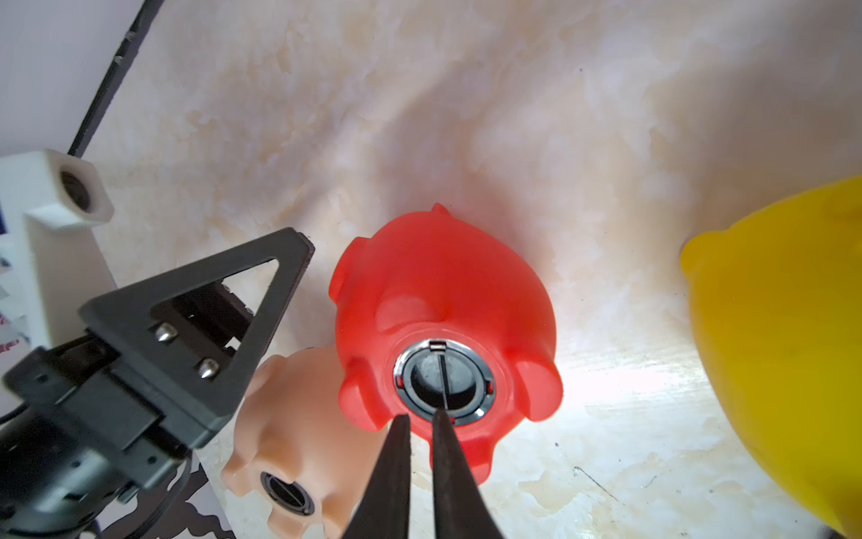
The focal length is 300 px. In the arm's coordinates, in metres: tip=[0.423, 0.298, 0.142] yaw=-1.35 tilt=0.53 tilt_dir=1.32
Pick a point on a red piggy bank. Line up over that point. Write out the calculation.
Red piggy bank: at (447, 328)
Going straight down, the gripper lands at: (460, 373)
Gap right in the picture: about -0.004 m
Gap up in the picture: about 0.020 m
Picture right, in the arm's axes = (cos(yaw), sin(yaw)) = (cos(-1.35), sin(-1.35)) = (0.219, -0.976)
Picture up, in the arm's axes = (-sin(yaw), cos(yaw)) = (0.976, 0.219)
Move = gap right * picture right + gap up * picture up = -0.004 * (0.219, -0.976) + 0.020 * (0.976, 0.219) = (0.019, 0.008) m
New position = tip + move = (0.423, 0.298) + (0.019, 0.008) = (0.442, 0.306) m
Distance to move = sqrt(0.019^2 + 0.008^2) = 0.021 m
Lined up before moving (within 0.02 m)? 0.021 >= 0.02, so no
